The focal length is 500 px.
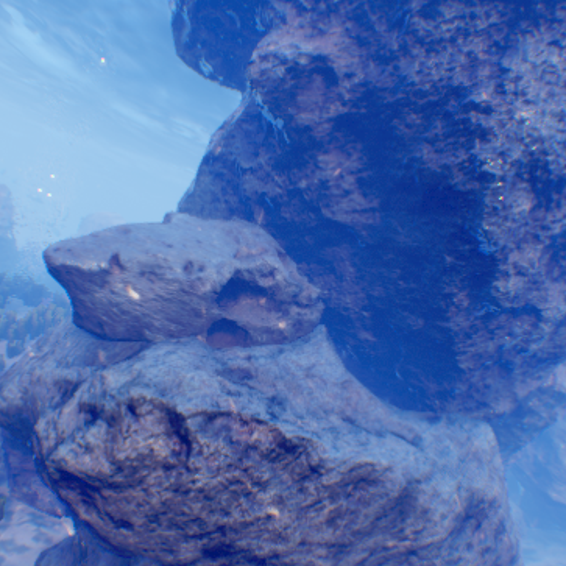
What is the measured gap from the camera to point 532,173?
6243mm

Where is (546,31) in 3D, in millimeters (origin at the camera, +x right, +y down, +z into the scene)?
(3157, -3020, 6274)

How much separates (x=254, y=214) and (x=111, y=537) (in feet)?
18.0

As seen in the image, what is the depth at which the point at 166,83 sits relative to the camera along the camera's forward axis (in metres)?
26.0

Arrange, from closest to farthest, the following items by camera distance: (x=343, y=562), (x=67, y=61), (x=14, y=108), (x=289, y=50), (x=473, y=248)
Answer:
1. (x=343, y=562)
2. (x=473, y=248)
3. (x=289, y=50)
4. (x=67, y=61)
5. (x=14, y=108)

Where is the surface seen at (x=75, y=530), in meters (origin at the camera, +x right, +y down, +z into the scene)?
(-2.67, 3.18, 6.19)

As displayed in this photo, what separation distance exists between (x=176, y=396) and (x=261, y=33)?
656cm

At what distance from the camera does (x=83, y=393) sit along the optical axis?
556 centimetres

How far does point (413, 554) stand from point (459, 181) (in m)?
4.68

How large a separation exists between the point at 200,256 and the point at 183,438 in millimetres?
3089

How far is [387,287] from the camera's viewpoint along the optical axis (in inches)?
320

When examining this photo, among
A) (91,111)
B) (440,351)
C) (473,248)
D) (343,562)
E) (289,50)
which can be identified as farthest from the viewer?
(91,111)

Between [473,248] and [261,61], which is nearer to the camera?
[473,248]

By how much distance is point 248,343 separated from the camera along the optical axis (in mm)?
7802

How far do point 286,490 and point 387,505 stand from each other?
141cm

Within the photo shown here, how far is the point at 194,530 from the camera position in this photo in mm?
5131

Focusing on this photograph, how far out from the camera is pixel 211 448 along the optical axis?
5.14 metres

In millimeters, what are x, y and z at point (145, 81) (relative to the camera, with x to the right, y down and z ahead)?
(-7478, -10837, 26898)

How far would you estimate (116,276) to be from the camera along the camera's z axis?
698 cm

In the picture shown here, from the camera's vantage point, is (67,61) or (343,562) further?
(67,61)

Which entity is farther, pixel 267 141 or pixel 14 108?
pixel 14 108

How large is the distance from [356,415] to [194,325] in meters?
2.66

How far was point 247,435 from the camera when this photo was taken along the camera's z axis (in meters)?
5.26
